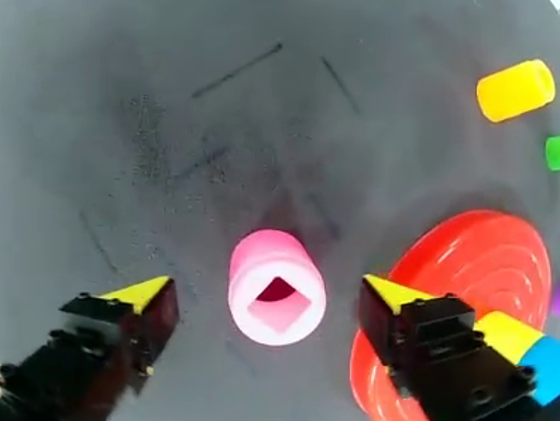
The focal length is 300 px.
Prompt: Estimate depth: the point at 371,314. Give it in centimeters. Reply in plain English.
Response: 9.4cm.

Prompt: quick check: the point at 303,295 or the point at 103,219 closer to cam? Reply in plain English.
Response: It looks like the point at 303,295 is nearer.

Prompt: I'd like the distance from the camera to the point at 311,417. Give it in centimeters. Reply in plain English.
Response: Looks like 16.3cm.

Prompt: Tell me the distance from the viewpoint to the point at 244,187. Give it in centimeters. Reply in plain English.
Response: Somewhere near 14.6cm.

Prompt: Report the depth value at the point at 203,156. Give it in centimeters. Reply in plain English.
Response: The camera is 14.3cm from the point at 203,156.

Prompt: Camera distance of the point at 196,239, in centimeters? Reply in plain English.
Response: Looks like 14.6cm.

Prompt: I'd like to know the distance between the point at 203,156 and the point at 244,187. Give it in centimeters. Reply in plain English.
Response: They're about 2.6cm apart.

